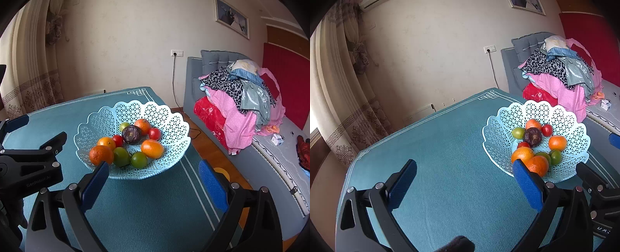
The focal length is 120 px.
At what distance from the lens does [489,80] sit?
1.519 meters

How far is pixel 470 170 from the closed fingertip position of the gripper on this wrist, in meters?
0.116

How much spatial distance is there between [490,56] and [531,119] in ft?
4.822

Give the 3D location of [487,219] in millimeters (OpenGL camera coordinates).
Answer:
(36, -144, -143)

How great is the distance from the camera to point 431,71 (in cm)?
123.2

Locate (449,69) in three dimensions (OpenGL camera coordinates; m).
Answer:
(-0.172, 0.680, -1.291)

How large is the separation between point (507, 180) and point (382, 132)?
1.154 meters

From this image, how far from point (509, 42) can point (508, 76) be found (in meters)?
0.566

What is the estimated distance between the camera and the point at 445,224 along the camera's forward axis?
0.488ft

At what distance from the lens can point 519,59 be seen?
1335 mm

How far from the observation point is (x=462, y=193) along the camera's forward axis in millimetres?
195

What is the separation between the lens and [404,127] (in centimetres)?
140.2

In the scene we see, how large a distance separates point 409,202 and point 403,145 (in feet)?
0.742

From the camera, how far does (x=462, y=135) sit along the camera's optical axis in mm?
333

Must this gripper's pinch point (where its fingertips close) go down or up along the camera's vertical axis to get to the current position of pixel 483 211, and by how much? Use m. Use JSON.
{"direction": "down", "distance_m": 0.101}

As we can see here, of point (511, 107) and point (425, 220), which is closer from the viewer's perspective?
point (425, 220)

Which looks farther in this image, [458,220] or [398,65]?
[398,65]

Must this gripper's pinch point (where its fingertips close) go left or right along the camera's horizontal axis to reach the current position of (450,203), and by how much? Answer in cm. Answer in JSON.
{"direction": "left", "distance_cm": 2.5}

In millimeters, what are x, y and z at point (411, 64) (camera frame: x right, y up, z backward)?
(-592, 699, -1114)

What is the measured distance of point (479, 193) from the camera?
0.611ft

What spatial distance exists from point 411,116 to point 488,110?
1.234 meters

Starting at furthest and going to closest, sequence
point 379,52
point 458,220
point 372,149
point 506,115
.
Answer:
1. point 379,52
2. point 372,149
3. point 506,115
4. point 458,220

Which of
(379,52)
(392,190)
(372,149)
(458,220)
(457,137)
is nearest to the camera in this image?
(392,190)

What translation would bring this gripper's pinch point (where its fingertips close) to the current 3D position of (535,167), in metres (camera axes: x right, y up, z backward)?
(0.095, -0.020, -0.003)

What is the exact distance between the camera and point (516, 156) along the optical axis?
0.179 meters

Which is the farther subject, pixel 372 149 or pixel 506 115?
pixel 372 149

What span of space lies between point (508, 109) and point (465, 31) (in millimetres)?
1406
